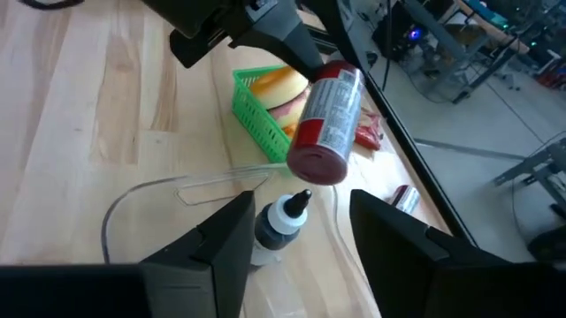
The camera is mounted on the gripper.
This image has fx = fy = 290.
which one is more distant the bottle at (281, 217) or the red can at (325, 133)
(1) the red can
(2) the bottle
(2)
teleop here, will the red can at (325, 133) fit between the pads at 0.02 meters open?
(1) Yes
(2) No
(2)
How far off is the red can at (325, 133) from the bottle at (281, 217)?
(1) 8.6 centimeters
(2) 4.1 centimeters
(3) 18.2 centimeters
(1)
